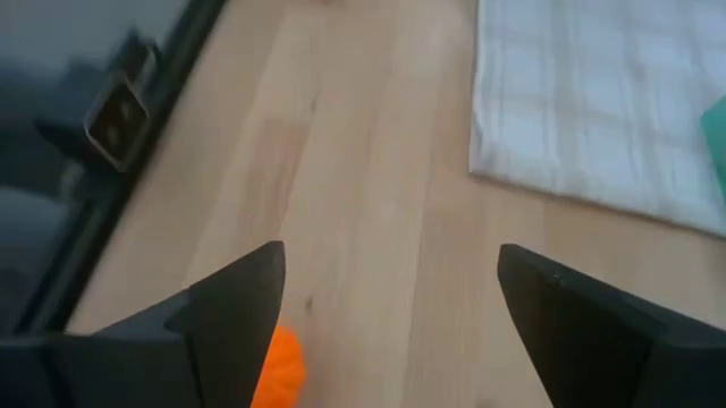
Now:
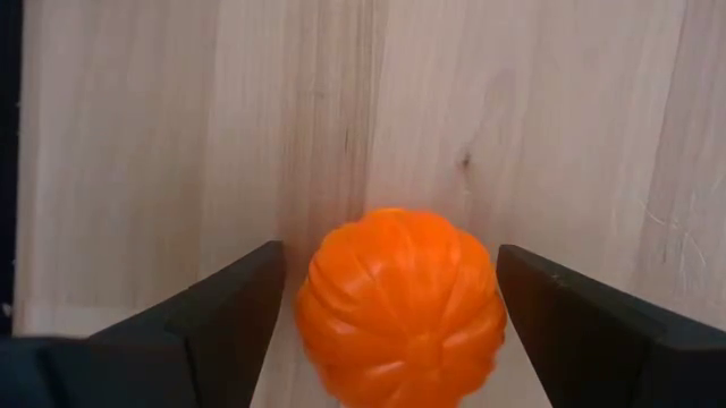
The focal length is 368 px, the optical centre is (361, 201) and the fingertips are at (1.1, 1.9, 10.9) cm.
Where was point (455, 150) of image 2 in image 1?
[303, 298]
